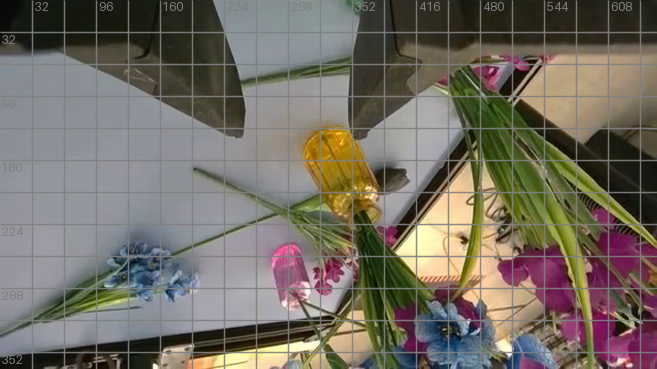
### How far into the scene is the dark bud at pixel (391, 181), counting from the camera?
43.7 cm.

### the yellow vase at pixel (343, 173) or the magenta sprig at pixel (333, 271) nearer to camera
The yellow vase.

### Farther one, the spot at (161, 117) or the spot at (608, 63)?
The spot at (608, 63).

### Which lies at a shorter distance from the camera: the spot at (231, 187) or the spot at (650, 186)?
The spot at (231, 187).

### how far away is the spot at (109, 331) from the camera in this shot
49.8 cm.

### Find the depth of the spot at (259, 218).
43.7 cm.

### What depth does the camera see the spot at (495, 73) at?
34.6 cm.

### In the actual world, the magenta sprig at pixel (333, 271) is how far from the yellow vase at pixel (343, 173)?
25.0 cm.

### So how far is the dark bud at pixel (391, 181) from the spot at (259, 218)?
17.9 cm.

